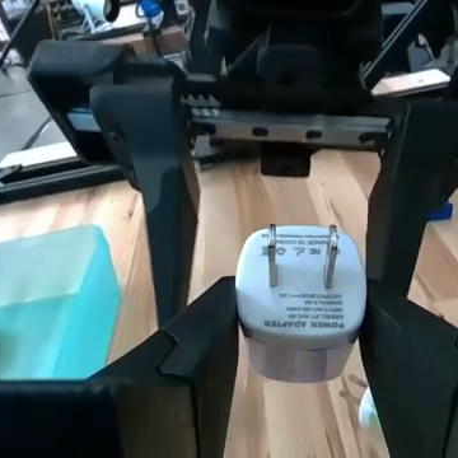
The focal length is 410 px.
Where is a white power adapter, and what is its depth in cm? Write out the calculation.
Location: (299, 303)
Endpoints: (300, 225), (300, 382)
Size in the image = 382 - 225 = 157 px
True size ≈ 3.8 cm
Distance from the camera = focal length × true size / size in the image = 410 × 3.8 / 157 = 9.9 cm
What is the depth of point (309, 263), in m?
0.098
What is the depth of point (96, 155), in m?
0.173
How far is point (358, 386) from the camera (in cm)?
27.9
